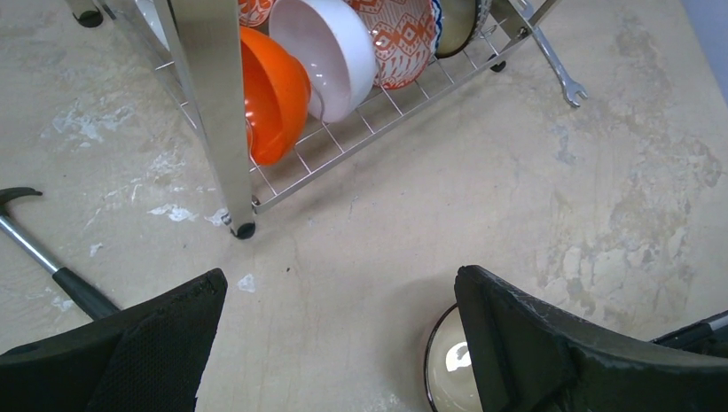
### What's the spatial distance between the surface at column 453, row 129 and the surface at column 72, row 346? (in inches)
Around 17.1 inches.

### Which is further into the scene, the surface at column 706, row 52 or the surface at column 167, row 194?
The surface at column 706, row 52 is the farther one.

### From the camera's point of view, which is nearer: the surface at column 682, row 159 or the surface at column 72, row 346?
the surface at column 72, row 346

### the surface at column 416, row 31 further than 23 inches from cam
no

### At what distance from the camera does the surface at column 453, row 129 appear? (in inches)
The camera is 18.0 inches from the surface at column 453, row 129.

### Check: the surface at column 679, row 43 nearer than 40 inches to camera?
yes

